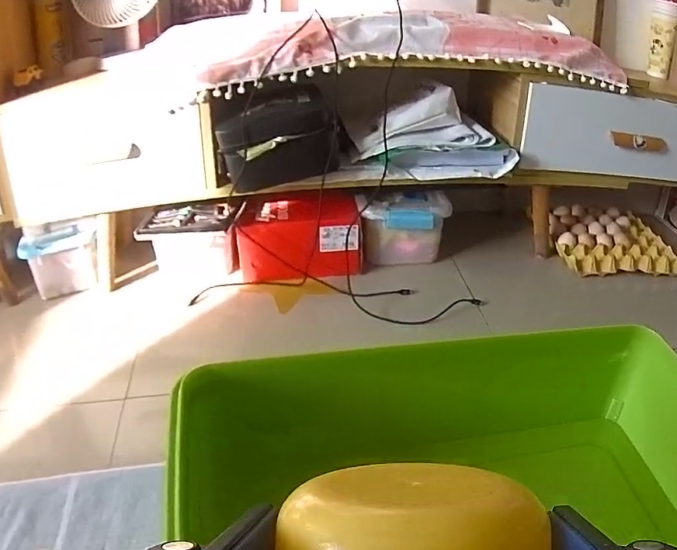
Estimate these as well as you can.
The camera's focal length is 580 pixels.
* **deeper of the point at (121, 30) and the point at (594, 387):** the point at (121, 30)
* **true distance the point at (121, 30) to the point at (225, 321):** 62.9 cm
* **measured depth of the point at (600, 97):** 95.5 cm
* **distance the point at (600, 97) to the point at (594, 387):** 83.3 cm
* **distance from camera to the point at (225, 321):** 100.0 cm
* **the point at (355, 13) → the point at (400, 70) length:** 13.9 cm
